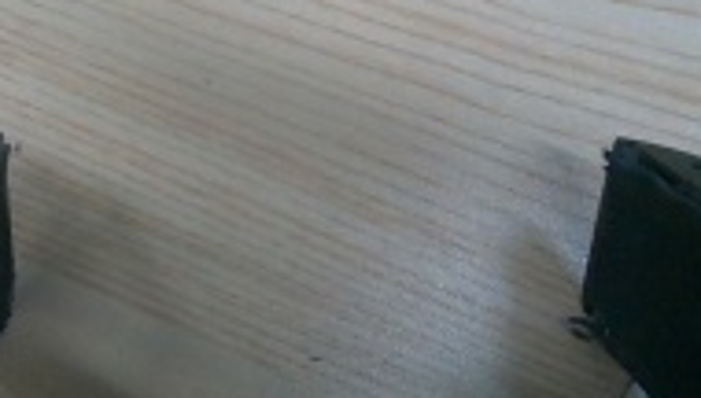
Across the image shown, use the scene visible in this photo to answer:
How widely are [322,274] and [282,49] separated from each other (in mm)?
36

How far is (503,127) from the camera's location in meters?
0.121

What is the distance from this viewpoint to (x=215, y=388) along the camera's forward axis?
9.9 centimetres

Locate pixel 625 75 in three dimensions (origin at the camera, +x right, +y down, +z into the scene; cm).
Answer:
(4.1, -1.9, 12.8)

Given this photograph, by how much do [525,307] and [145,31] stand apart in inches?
2.67

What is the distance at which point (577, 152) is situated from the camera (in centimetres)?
12.1

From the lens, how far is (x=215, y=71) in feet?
0.390

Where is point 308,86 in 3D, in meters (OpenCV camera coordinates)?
(-0.007, -0.017, 0.120)

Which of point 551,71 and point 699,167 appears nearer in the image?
point 699,167

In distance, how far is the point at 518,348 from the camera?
10.7cm

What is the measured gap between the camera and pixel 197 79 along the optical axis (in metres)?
0.118

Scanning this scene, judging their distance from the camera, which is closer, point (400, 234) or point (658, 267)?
point (658, 267)

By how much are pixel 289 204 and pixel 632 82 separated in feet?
0.184

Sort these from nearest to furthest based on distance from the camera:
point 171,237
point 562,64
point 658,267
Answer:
point 658,267 → point 171,237 → point 562,64

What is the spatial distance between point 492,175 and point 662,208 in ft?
0.115

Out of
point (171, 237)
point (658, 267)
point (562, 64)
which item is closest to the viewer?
point (658, 267)

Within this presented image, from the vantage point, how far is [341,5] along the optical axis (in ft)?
0.416

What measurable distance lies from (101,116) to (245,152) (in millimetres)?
22

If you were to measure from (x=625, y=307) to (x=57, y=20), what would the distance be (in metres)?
0.088

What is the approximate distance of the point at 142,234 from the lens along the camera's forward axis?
0.106 meters

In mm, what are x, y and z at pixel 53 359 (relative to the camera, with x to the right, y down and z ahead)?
(-37, 20, 98)

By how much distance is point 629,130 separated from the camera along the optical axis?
124mm

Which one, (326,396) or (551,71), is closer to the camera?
(326,396)
